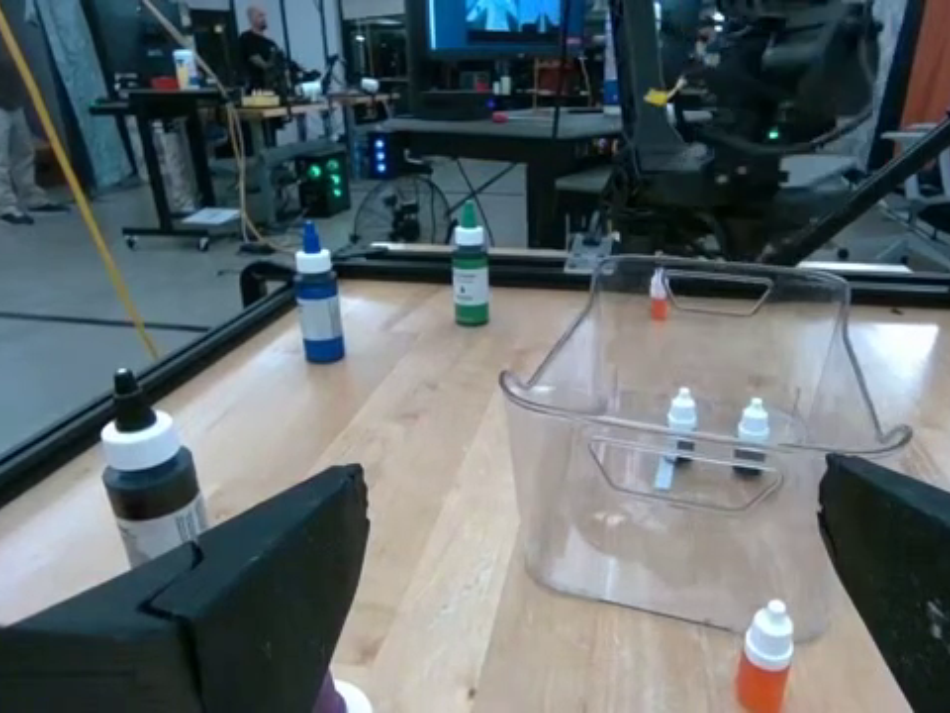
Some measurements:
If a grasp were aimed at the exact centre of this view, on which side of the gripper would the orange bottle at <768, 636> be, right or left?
right
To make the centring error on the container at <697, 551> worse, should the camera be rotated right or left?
left
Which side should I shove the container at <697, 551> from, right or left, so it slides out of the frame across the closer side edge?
left
